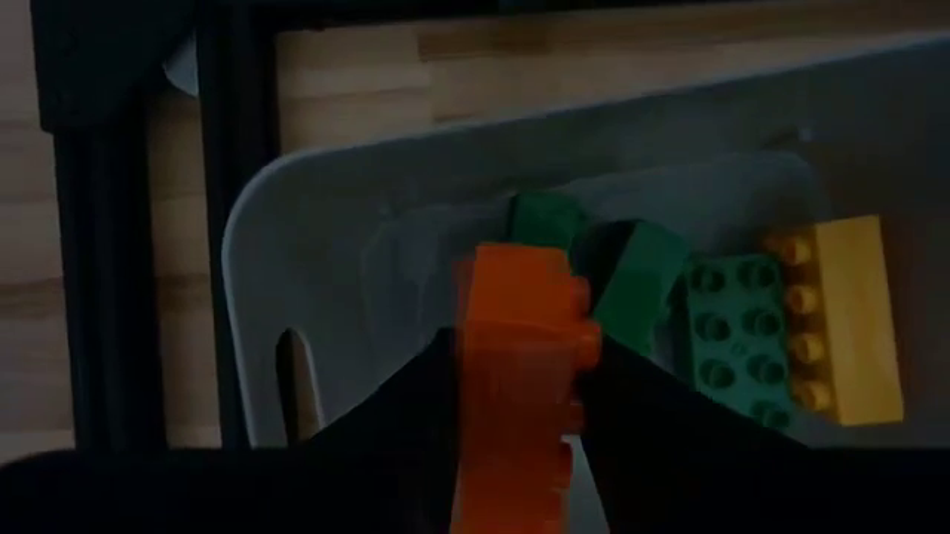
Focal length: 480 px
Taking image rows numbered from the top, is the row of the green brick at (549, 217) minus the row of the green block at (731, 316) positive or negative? negative
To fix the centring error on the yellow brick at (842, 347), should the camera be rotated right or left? right
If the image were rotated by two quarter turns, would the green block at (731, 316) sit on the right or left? left
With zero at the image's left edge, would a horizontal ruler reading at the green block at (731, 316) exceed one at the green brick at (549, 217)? yes
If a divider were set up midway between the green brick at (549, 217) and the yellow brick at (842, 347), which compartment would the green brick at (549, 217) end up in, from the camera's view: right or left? left
